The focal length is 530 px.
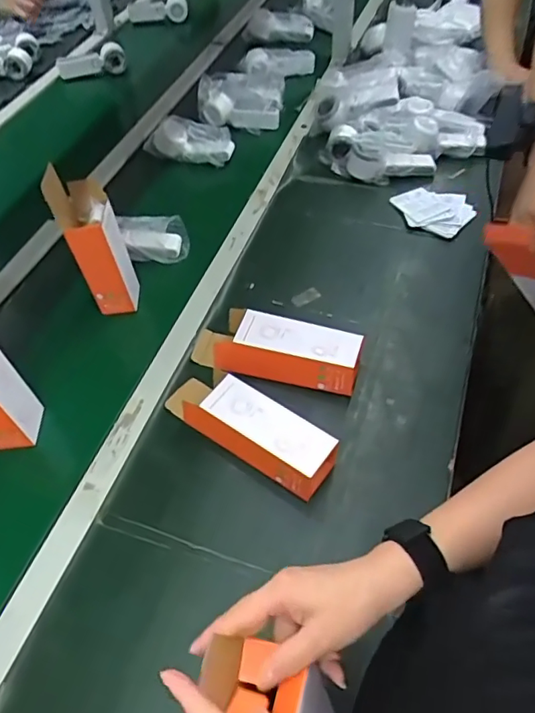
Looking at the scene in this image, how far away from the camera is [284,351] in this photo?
73.4 cm

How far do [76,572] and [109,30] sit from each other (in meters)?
1.44

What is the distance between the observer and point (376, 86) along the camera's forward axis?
1.11 meters

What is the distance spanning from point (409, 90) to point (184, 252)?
0.68 m

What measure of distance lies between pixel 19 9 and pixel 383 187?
1.18 metres

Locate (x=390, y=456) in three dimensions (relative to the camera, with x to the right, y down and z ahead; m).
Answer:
(0.161, 0.130, 0.697)

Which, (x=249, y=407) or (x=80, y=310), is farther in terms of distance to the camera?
(x=80, y=310)

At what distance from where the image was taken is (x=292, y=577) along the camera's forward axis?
0.39 meters

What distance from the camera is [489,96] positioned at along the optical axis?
1.17 meters

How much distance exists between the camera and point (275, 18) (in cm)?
141.2

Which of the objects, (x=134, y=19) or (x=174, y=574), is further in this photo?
(x=134, y=19)

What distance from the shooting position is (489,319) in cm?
79.2

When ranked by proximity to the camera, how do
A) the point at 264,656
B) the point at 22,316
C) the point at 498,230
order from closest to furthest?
the point at 264,656 < the point at 498,230 < the point at 22,316

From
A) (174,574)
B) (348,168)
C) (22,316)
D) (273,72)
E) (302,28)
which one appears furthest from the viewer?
(302,28)

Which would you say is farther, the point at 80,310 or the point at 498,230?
the point at 80,310

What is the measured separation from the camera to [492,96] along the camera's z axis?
1.17 meters

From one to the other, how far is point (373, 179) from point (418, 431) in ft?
1.83

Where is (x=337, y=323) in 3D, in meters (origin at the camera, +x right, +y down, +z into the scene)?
(0.109, -0.051, 0.826)

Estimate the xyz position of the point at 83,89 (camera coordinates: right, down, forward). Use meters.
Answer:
(-0.520, -0.755, 1.506)

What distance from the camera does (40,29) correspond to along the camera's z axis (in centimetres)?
153.4

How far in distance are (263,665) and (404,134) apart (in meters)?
1.02

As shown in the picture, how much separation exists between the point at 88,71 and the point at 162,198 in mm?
476

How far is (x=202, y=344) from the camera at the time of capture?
81.0cm
